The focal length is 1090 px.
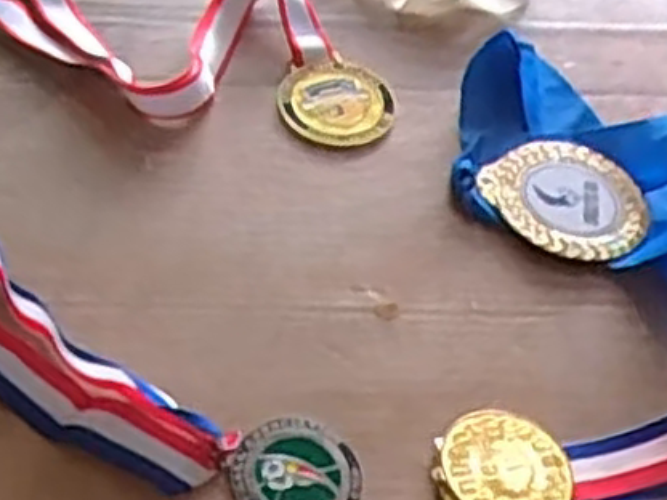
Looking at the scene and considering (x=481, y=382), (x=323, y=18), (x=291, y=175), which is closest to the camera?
(x=481, y=382)

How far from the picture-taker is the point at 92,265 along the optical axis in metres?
0.461

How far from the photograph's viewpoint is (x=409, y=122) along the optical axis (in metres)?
0.547

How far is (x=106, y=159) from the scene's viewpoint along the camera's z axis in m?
0.503

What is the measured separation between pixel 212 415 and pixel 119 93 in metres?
0.180

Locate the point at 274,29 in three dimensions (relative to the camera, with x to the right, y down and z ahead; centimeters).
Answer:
(-3.2, -12.1, 59.3)

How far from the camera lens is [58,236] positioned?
469mm

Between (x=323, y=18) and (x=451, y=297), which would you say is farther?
(x=323, y=18)

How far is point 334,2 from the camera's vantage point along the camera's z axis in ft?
1.935

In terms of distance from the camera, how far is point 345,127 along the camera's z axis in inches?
21.14

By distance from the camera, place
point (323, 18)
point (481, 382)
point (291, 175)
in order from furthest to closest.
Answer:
point (323, 18)
point (291, 175)
point (481, 382)

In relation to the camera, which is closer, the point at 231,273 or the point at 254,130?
the point at 231,273

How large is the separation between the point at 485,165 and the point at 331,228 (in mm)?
85

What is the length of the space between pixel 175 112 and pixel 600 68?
0.233 meters

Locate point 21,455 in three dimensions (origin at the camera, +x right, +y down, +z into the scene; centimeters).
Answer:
(-11.7, 7.8, 40.3)

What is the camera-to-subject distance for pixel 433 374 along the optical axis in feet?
1.491

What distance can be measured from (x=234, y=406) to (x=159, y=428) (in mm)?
31

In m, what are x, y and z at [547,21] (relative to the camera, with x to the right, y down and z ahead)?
(0.119, -0.127, 0.613)

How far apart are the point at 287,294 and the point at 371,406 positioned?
62mm

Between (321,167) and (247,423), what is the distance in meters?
0.151

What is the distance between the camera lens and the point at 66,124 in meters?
0.512

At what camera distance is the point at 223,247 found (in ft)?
1.566

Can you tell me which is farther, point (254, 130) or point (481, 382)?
point (254, 130)
